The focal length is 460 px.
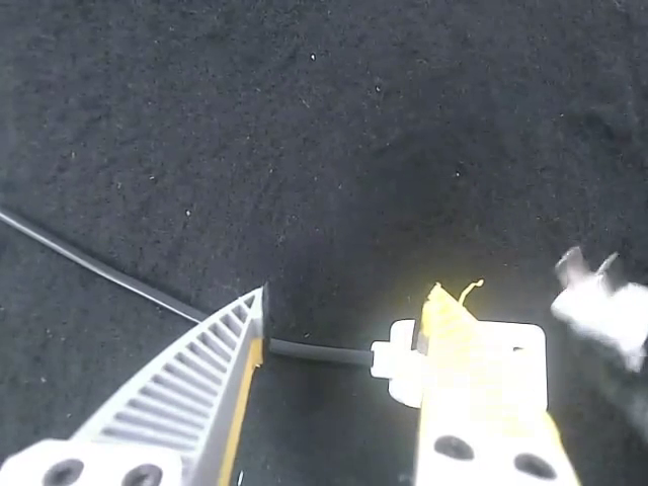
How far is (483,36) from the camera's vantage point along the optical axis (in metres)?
0.205

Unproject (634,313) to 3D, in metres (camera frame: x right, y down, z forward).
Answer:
(0.103, 0.025, 0.147)

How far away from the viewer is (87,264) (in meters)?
0.152

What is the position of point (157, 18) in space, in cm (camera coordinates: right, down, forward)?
(-5.9, -8.3, 17.7)

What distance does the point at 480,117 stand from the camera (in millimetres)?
195

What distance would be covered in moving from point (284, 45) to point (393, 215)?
0.081m

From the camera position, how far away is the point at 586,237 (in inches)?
7.53

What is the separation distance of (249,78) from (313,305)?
0.297 ft

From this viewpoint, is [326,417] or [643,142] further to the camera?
[643,142]

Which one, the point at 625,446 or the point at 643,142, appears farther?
the point at 643,142

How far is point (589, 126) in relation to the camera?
205 millimetres

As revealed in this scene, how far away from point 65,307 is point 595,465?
0.196 m

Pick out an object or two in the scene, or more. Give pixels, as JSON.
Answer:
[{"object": "thin grey cord", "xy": [319, 351]}]

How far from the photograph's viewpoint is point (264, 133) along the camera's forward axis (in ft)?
0.575

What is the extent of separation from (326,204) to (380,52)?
0.071 meters

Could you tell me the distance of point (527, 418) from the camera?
8.0cm

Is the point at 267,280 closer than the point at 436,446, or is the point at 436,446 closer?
the point at 436,446

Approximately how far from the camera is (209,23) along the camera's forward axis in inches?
7.13
